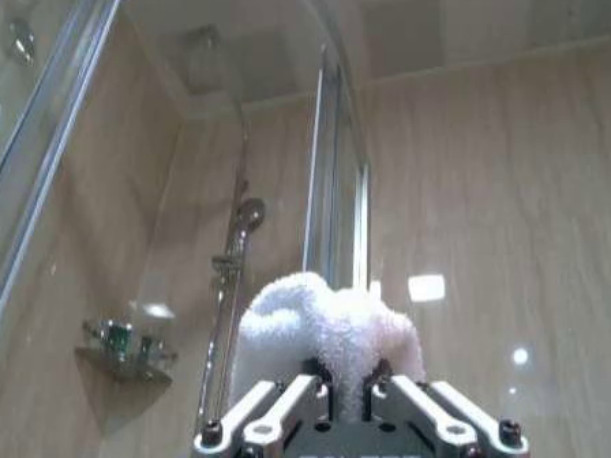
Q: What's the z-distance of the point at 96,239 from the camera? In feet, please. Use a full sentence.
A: Looking through the camera, the point at 96,239 is about 5.0 feet away.
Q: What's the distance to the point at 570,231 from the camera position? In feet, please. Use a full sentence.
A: The depth of the point at 570,231 is 4.5 feet.
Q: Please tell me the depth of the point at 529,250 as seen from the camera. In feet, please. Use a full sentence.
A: The z-distance from the camera to the point at 529,250 is 4.5 feet.
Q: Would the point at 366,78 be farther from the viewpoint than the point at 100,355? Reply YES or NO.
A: YES
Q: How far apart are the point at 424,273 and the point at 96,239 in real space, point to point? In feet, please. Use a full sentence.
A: The segment joining the point at 424,273 and the point at 96,239 has a length of 3.6 feet.
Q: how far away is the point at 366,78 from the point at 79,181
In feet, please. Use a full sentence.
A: Between the point at 79,181 and the point at 366,78, the distance is 3.6 feet.
